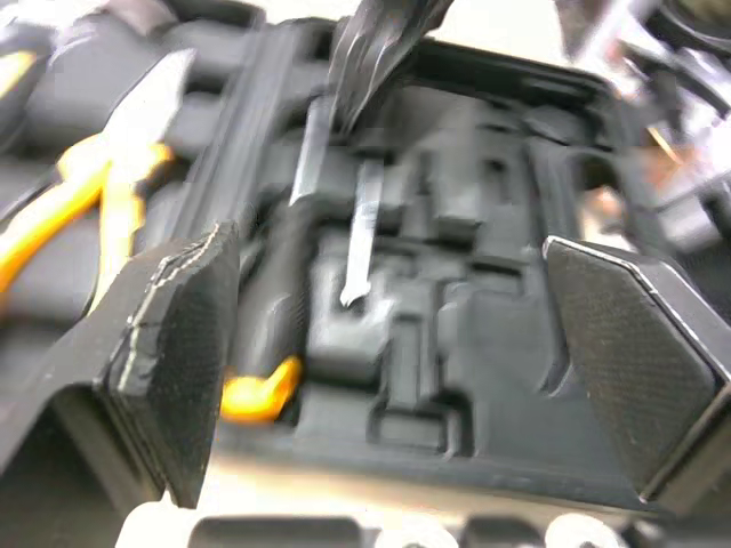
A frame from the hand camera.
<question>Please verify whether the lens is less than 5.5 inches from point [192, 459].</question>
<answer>yes</answer>
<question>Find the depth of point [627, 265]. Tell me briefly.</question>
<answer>The estimated depth of point [627, 265] from the camera is 7.3 centimetres.</answer>
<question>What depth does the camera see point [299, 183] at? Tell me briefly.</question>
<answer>From the lens, point [299, 183] is about 20.1 centimetres away.</answer>
